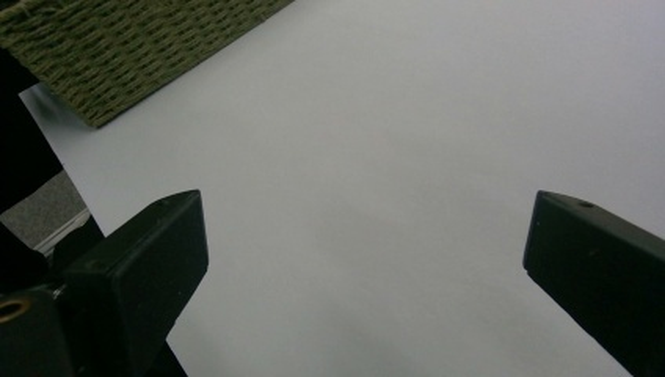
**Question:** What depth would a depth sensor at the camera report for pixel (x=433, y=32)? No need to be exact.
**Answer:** 35 centimeters

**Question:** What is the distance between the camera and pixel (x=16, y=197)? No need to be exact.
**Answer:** 107 centimeters

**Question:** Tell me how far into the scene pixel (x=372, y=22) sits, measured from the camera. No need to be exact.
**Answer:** 39 centimeters

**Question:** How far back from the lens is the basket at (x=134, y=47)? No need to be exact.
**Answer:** 35 centimeters

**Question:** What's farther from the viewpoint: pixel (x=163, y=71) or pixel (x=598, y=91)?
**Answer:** pixel (x=163, y=71)

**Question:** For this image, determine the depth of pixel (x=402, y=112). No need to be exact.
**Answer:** 30 centimeters

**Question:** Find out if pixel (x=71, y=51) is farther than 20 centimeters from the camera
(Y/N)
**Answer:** Y

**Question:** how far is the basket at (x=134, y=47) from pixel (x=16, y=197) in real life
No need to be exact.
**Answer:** 108 centimeters

